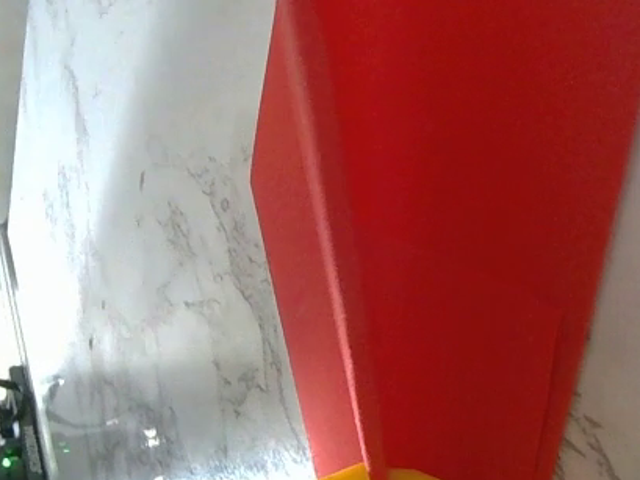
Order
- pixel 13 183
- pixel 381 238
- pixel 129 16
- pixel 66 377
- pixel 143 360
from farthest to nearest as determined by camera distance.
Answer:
1. pixel 13 183
2. pixel 66 377
3. pixel 129 16
4. pixel 143 360
5. pixel 381 238

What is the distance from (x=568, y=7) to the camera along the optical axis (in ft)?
0.250

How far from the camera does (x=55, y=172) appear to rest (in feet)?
1.303

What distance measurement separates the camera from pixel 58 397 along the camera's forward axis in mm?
374

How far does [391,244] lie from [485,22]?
37mm

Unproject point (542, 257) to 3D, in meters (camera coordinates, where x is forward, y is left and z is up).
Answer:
(0.079, -0.029, -0.002)

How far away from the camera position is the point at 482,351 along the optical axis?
85mm

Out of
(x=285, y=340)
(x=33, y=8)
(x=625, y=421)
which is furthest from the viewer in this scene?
(x=33, y=8)

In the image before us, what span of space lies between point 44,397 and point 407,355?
0.382 meters

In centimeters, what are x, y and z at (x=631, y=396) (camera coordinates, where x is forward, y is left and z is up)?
(6.8, -3.6, -1.8)

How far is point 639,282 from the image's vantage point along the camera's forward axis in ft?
0.223

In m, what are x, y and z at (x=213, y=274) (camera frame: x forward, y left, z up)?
(0.177, 0.029, -0.010)

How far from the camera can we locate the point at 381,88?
0.106 meters

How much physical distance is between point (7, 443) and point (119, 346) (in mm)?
254

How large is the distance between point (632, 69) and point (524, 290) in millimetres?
30

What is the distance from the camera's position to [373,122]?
10.8 cm

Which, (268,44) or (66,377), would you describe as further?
(66,377)

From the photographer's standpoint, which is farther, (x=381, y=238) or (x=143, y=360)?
(x=143, y=360)

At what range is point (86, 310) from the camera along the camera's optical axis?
314 mm

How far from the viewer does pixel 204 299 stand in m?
0.183

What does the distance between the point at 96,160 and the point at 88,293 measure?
2.54 inches

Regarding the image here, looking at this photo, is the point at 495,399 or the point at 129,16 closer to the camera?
the point at 495,399

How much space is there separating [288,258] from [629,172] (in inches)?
3.25
